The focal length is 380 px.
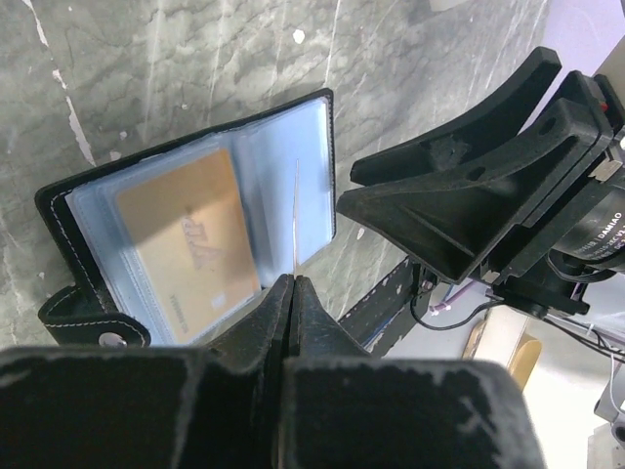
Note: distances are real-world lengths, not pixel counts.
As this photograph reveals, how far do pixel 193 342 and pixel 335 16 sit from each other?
0.652 ft

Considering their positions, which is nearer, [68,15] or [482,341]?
[68,15]

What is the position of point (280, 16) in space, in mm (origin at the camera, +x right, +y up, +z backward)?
(-15, 107, -184)

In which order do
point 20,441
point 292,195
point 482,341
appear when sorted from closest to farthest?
point 20,441 → point 292,195 → point 482,341

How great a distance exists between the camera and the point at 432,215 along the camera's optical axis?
200 millimetres

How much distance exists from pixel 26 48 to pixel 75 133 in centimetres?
2.8

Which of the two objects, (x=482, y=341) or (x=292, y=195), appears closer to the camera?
(x=292, y=195)

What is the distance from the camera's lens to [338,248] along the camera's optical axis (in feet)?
0.964

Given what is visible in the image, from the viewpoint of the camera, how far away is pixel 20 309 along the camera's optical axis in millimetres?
140

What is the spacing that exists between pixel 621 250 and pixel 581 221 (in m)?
0.029

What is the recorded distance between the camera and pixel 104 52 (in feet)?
0.437

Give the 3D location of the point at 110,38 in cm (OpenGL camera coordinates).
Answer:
(-7.1, 7.0, -13.3)

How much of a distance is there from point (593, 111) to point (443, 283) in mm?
399

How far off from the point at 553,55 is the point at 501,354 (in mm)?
814

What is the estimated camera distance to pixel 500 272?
0.196 m

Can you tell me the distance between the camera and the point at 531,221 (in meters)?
0.169

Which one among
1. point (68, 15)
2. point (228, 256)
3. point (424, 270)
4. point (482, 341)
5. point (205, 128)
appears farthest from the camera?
point (482, 341)

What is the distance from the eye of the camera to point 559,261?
14.87 inches

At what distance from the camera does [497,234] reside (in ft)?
0.587

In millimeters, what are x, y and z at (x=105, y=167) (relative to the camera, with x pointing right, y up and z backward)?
(-78, 26, -144)

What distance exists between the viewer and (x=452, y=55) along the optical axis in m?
0.331

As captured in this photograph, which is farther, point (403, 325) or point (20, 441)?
point (403, 325)

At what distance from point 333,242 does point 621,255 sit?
0.169 metres
